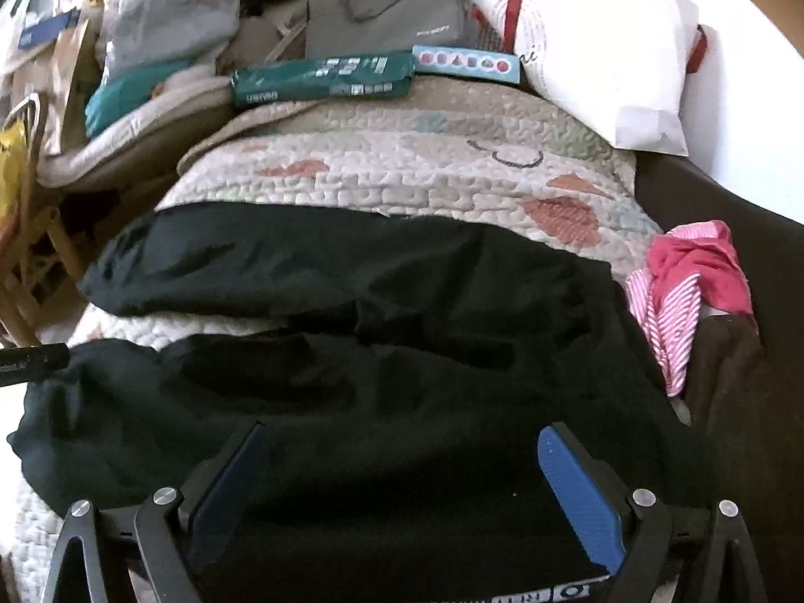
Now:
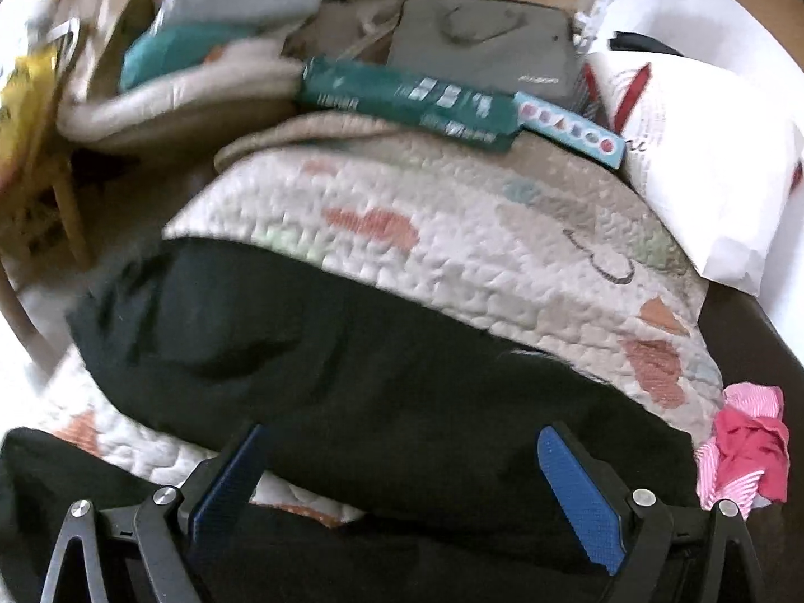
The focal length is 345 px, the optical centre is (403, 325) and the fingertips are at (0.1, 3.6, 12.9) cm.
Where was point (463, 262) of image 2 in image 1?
[357, 172]
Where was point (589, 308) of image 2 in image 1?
[475, 181]
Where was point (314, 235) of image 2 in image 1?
[248, 187]
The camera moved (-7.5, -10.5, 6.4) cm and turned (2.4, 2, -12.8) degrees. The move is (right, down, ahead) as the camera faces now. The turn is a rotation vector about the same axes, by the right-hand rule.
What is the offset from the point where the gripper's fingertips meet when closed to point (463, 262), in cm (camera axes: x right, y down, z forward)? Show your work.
Same point in image 1: (357, 172)
Lens distortion: small
With the camera's turn undone = (357, 172) rotated by (-2.4, -2, 12.8) degrees = (379, 181)
Disparity in x = 379 − 463 = -84 px
Pixels from centre = 379 − 403 = -24 px
Depth = (focal length × move right − pixels from centre × move ahead) ÷ disparity = (345 × (-7.5) − (-24) × 6.4) ÷ (-84) = (-2587.5 − (-153.6)) ÷ (-84) = -2433.9 ÷ (-84) = 29.0 cm
Right of the camera ≈ 5.2 cm
Down from the camera ≈ -5.4 cm
From the fingertips = (right, down, depth) − fingertips = (5.2, -5.4, 29.0) − (0.1, 3.6, 12.9) = (5.1, -9.0, 16.1) cm
Between the fingers? no
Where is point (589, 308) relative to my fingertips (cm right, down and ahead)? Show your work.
Same point in image 1: (475, 181)
Lens distortion: too large to triangulate
Estimated depth ≈ 28.6 cm
Right of the camera ≈ 17.3 cm
Down from the camera ≈ -1.5 cm
From the fingertips = (right, down, depth) − fingertips = (17.3, -1.5, 28.6) − (0.1, 3.6, 12.9) = (17.2, -5.1, 15.7) cm
Between the fingers? no
